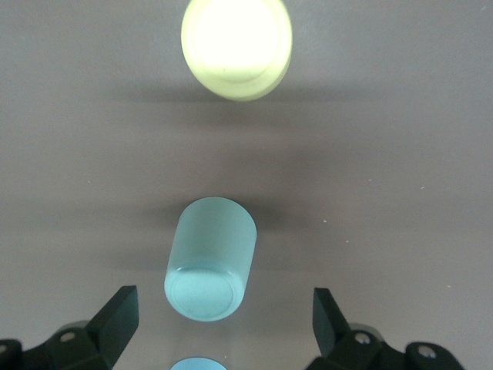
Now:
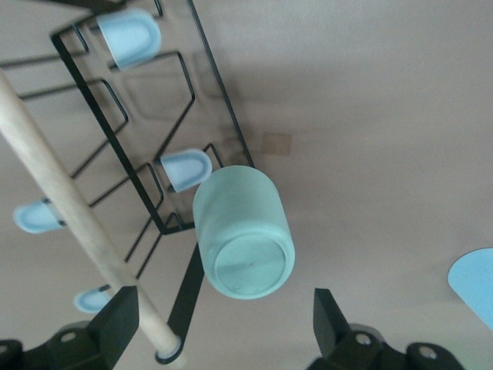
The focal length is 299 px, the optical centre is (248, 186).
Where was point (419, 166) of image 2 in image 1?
[111, 274]
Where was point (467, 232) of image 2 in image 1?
[176, 341]
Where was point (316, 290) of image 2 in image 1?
on the gripper
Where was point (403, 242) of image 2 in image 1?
hidden
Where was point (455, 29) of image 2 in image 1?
[112, 159]
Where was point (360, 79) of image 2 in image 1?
[31, 187]
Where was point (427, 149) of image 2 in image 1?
[115, 261]
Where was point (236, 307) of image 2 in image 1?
out of view
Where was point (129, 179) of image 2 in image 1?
out of view
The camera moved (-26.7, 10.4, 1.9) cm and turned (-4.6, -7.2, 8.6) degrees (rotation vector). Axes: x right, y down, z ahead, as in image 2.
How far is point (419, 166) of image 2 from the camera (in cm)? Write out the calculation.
Same point in image 1: (111, 274)
Lens distortion: small
With the camera's turn undone = (111, 274) rotated by (4.6, 7.2, -8.6) degrees = (168, 261)
Shift in x = 168 - 419 = -251 px
Pixels from centre = 168 - 248 = -80 px
Depth = (focal length * move right - pixels from centre * move ahead) / shift = (299 * (-26.7) - (-80) * 1.9) / (-251) = (-7983.3 - (-152)) / (-251) = -7831.3 / (-251) = 31.2 cm
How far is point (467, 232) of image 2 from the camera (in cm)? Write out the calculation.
Same point in image 1: (176, 341)
Lens distortion: small
With the camera's turn undone = (176, 341) rotated by (4.6, 7.2, -8.6) degrees = (237, 315)
Shift in x = 237 - 467 = -230 px
Pixels from centre = 237 - 248 = -11 px
Depth = (focal length * move right - pixels from centre * move ahead) / shift = (299 * (-26.7) - (-11) * 1.9) / (-230) = (-7983.3 - (-20.9)) / (-230) = -7962.4 / (-230) = 34.6 cm
